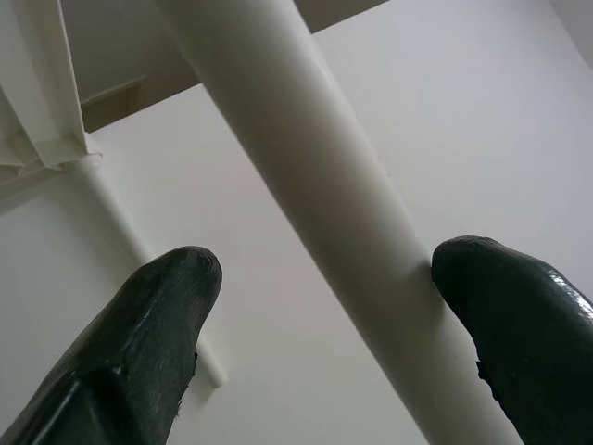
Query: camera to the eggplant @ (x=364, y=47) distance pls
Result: I can't see the eggplant here.
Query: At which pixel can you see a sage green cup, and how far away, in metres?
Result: I don't see any sage green cup in this image.
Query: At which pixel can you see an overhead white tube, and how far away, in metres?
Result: (x=306, y=185), 0.082 m
